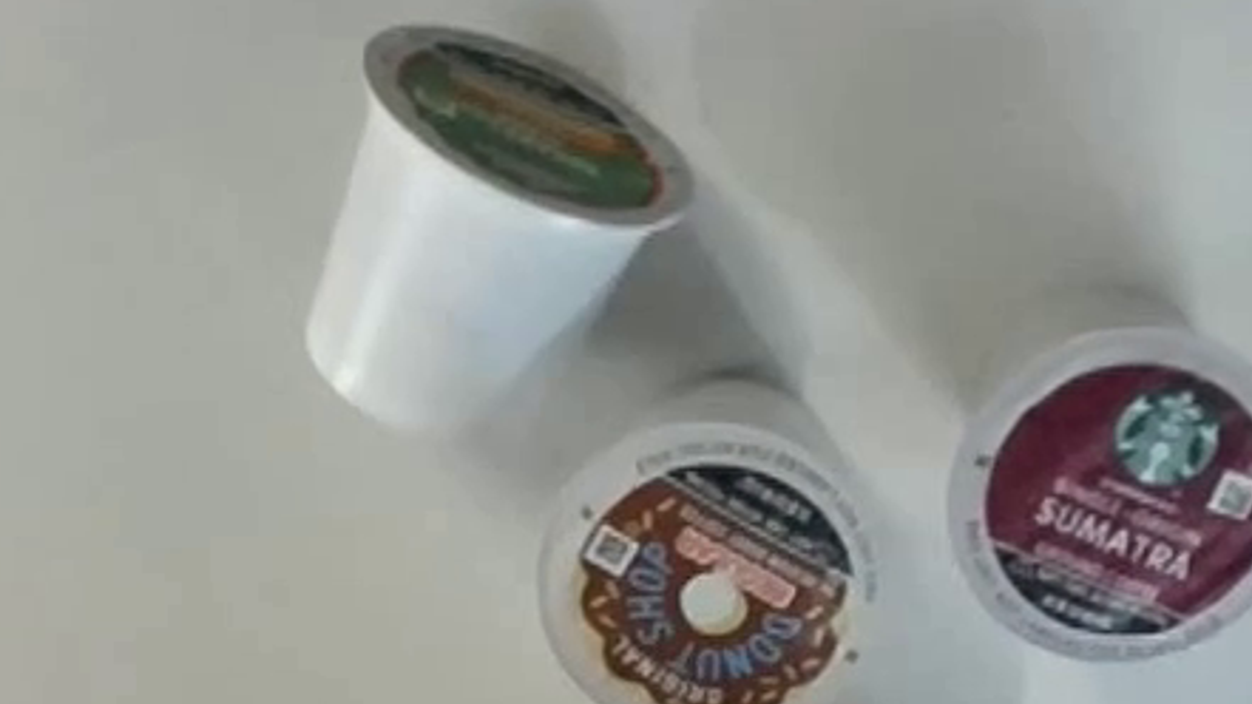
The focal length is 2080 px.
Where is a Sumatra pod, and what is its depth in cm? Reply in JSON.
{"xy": [1131, 495], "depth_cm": 29.4}
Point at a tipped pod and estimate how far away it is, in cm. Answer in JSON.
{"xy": [481, 245], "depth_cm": 28.1}
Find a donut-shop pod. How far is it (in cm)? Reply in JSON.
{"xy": [708, 586], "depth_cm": 30.0}
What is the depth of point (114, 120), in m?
0.32
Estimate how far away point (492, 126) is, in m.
0.29
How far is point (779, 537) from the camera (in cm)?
29.7
